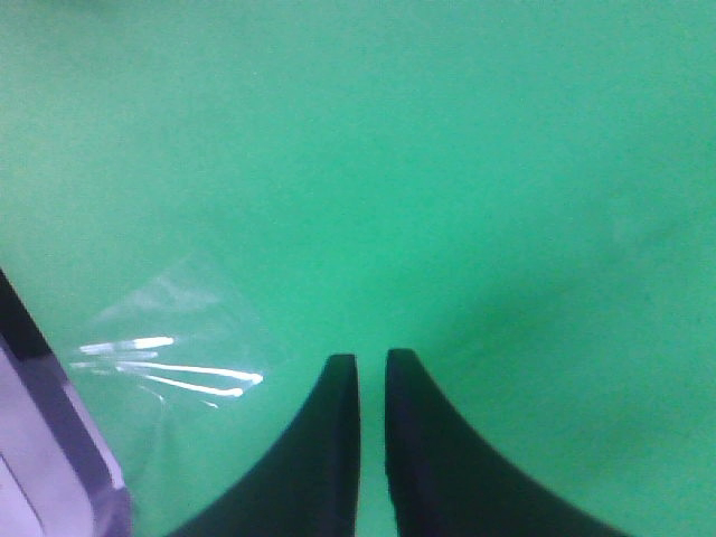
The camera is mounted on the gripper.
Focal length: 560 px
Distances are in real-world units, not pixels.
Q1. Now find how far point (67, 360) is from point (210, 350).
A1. 5.7 centimeters

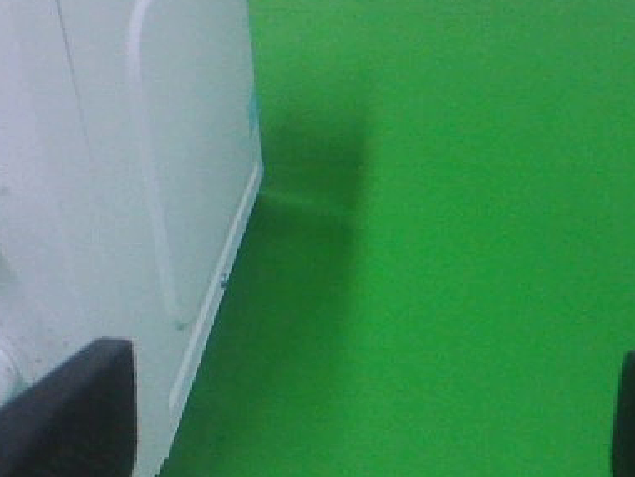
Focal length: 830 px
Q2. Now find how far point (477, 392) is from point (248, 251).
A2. 17.6 centimeters

